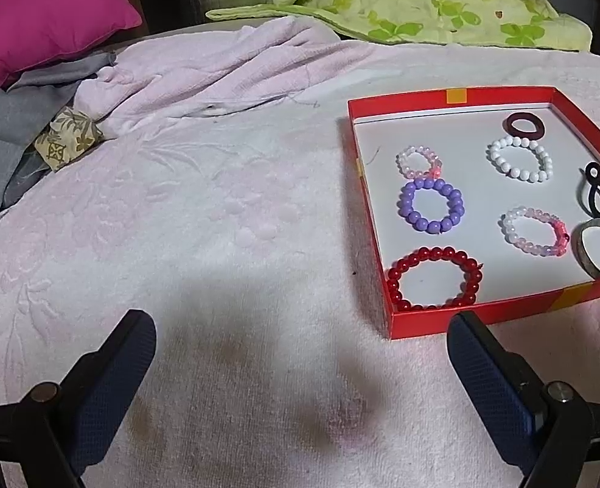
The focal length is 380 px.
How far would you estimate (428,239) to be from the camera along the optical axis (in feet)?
0.884

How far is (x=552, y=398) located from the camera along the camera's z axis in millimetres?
62

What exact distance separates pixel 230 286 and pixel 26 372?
199 millimetres

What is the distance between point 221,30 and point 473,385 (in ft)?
2.200

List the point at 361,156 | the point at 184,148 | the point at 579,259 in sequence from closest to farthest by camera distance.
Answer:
the point at 579,259, the point at 361,156, the point at 184,148

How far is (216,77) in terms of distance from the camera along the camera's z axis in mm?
501

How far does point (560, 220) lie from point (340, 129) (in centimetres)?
25.0

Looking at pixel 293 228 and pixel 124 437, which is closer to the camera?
pixel 124 437

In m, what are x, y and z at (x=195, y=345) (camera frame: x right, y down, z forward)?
(-0.072, 0.071, 0.244)

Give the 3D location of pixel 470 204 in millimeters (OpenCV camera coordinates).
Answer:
(140, -30, 284)

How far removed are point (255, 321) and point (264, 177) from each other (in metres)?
0.159

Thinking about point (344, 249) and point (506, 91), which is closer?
point (344, 249)

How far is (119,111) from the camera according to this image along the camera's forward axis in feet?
1.738

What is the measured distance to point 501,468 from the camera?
15.7 centimetres

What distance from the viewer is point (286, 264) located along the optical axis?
0.282m

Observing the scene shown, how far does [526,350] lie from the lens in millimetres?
198

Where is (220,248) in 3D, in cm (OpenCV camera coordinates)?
(-6.5, 0.5, 30.3)

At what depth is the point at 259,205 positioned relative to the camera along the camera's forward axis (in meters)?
0.333

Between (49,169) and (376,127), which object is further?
(49,169)

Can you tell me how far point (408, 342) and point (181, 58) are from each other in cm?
53.9

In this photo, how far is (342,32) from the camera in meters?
0.602

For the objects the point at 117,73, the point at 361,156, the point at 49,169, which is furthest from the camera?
the point at 117,73

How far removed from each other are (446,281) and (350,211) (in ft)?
0.342
